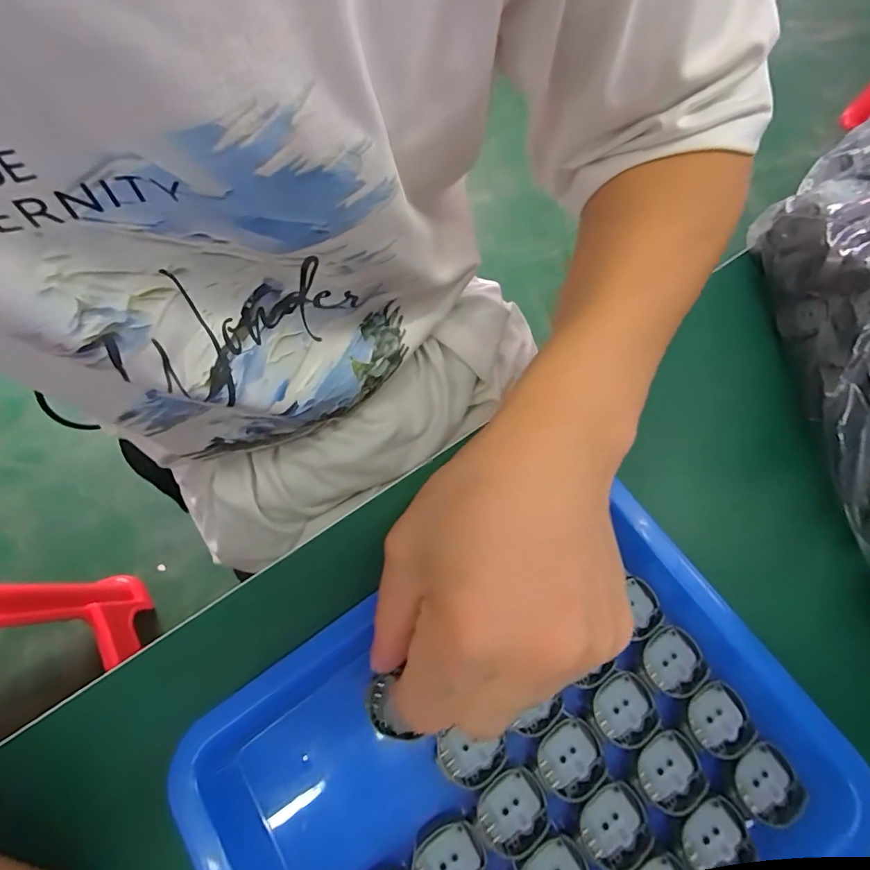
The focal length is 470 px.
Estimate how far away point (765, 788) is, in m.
0.18
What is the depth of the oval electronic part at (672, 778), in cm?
18.7
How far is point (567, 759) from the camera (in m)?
0.18
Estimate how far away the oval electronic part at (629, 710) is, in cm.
19.6
